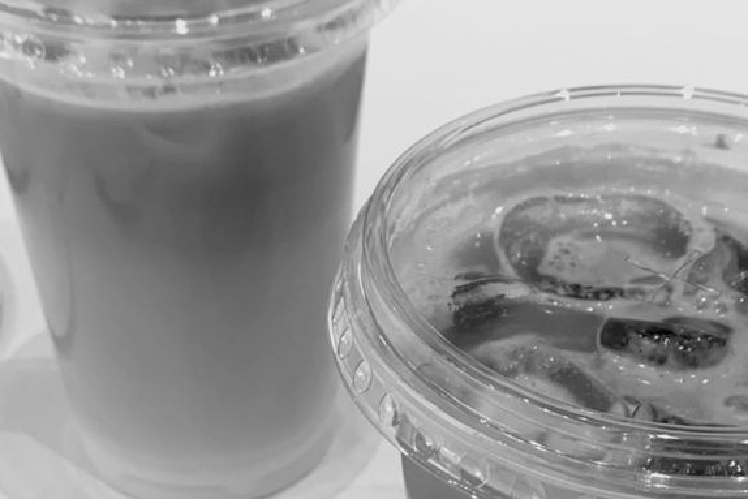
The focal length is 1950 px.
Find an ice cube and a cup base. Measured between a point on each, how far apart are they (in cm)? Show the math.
Ice cube: at (594, 244), depth ≈ 33.7 cm
Cup base: at (206, 484), depth ≈ 43.6 cm
Difference in the image plane ≈ 9.1 cm
Depth difference = 43.6 - 33.7 = 9.9 cm
Distance = √(difference in the image plane² + depth difference²) = √(9.1² + 9.9²) = 13.4 cm
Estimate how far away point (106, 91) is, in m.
0.374
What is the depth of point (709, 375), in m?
0.313
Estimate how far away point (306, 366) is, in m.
0.435
